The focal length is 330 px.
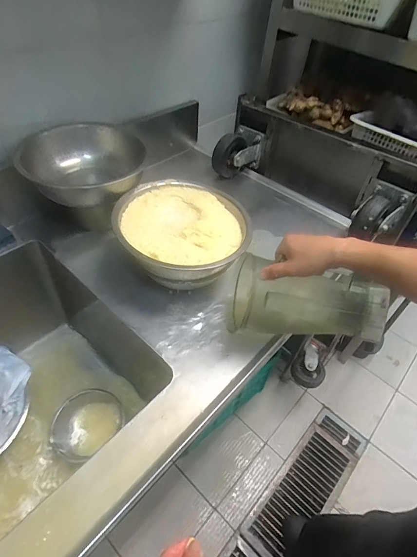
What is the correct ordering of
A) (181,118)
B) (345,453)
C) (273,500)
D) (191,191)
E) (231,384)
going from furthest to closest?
(345,453) > (273,500) > (181,118) > (191,191) > (231,384)

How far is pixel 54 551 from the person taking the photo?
1.443ft

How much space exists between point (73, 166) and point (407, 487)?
1607mm

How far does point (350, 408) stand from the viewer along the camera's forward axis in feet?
4.891

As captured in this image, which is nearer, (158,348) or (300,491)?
(158,348)

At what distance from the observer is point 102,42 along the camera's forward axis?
0.828m

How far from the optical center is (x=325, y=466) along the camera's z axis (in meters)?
1.326

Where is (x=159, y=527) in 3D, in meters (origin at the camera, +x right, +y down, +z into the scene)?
(-0.172, 0.864, 1.159)

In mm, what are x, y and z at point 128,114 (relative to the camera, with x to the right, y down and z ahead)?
(-243, -499, 1018)

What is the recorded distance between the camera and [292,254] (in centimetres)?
52.0

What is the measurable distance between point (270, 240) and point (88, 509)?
0.674 m

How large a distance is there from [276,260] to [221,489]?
1.064 metres

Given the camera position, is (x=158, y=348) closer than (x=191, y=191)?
Yes

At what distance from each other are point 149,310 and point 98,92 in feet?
2.188

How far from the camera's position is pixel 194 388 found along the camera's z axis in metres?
0.609

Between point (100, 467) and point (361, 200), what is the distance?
0.932 metres

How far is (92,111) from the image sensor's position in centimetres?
98.9

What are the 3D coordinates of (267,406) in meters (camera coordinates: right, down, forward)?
(0.257, 0.555, 1.447)

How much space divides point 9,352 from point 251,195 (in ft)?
2.653

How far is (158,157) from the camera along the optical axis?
1.119 m

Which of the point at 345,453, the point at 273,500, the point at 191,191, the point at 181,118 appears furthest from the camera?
the point at 345,453

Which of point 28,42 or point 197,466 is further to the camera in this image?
point 197,466

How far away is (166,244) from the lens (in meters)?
0.649
